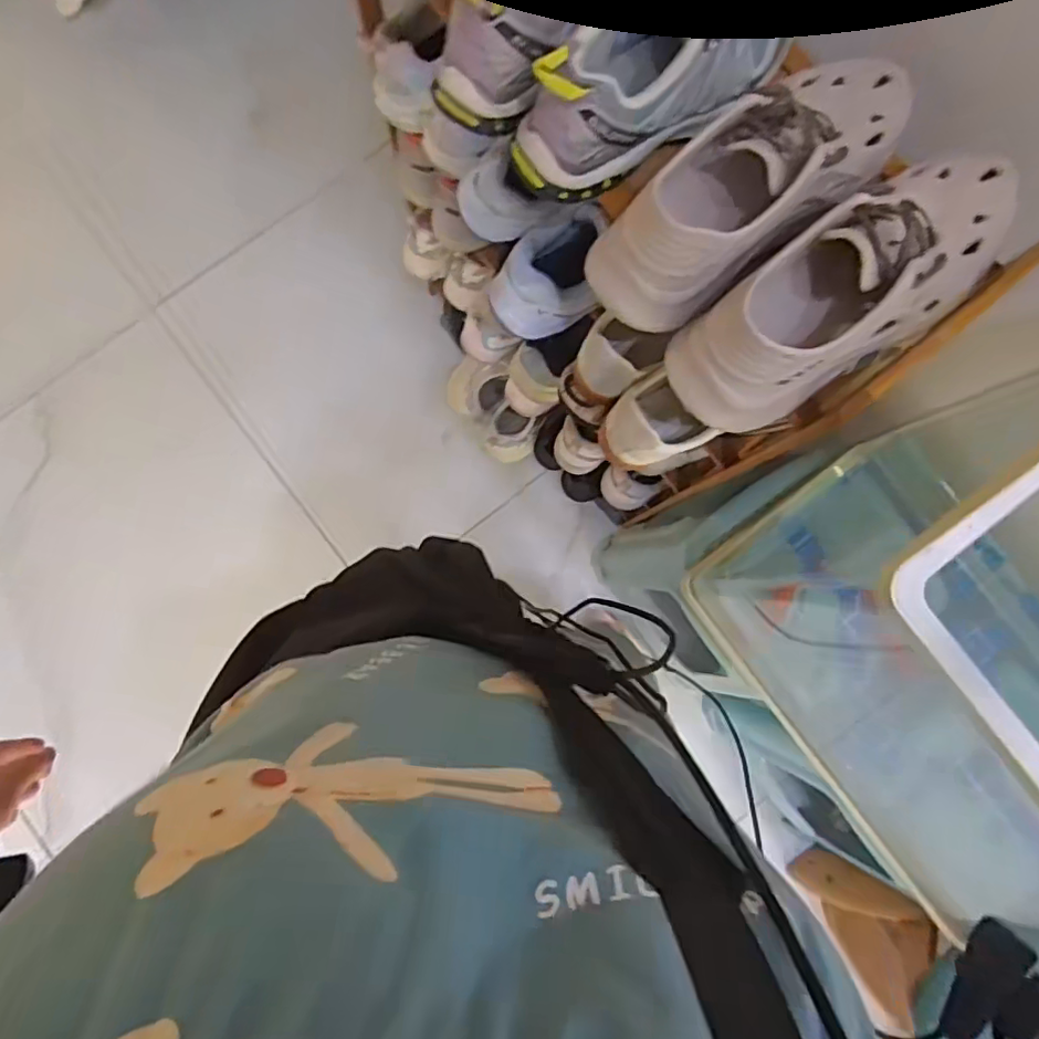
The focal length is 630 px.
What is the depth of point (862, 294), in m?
0.43
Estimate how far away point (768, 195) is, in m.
0.44
